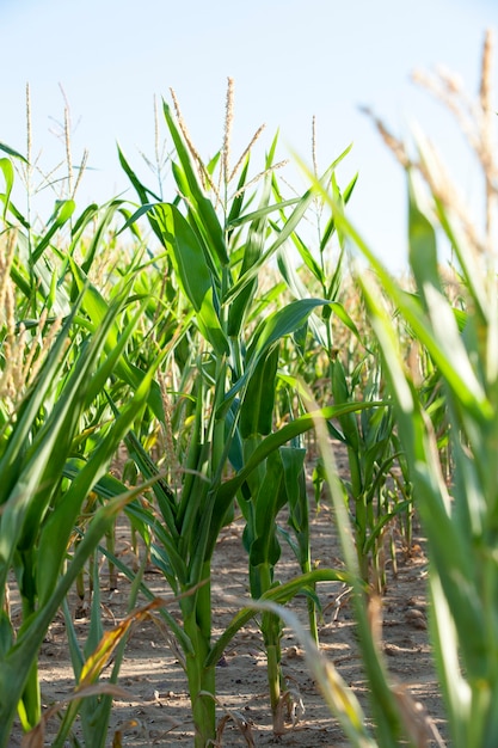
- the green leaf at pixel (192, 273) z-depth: 3.45 m
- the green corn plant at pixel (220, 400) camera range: 3.35 m
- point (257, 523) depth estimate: 3.58 m
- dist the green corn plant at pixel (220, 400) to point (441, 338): 1.23 m
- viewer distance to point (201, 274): 3.45 m
